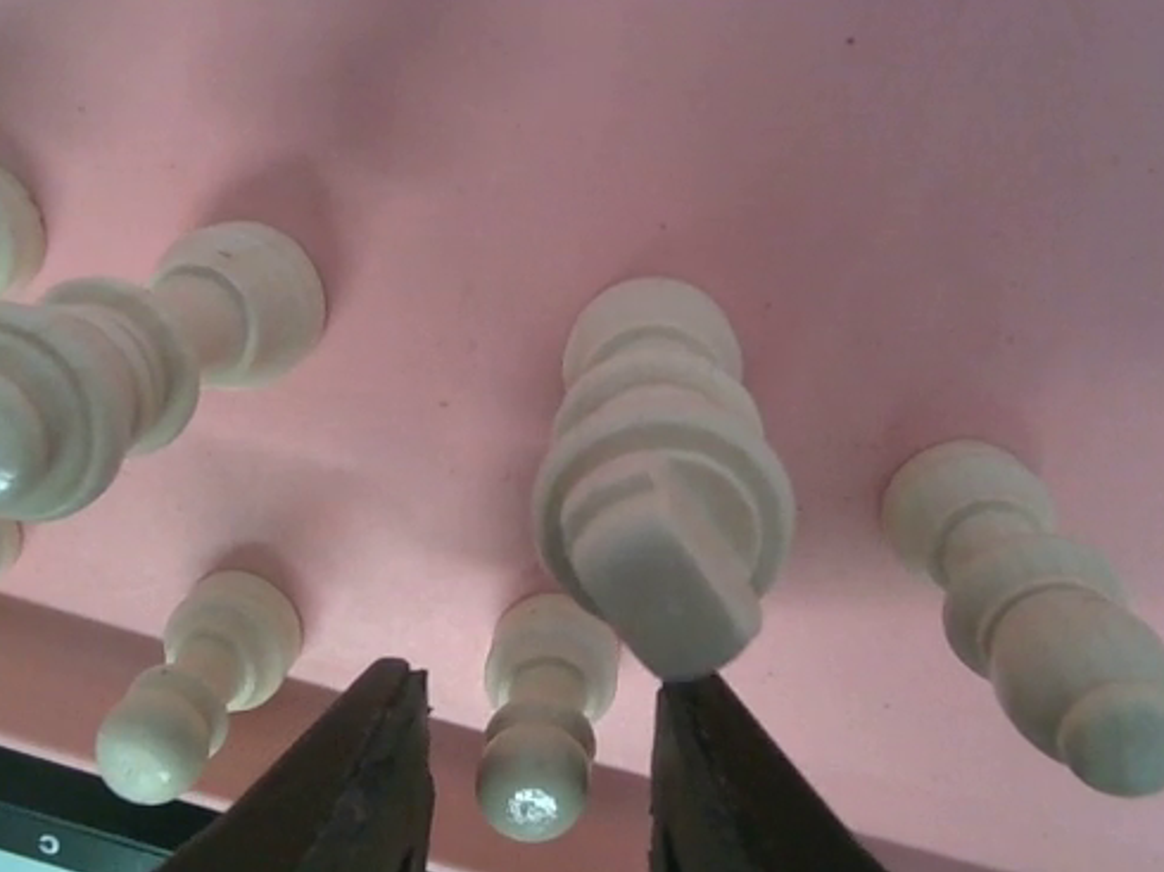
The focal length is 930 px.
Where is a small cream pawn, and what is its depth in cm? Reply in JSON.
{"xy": [236, 635], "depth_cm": 10.8}
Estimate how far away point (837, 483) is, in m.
0.104
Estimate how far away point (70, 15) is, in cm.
9.8
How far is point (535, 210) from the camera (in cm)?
9.9
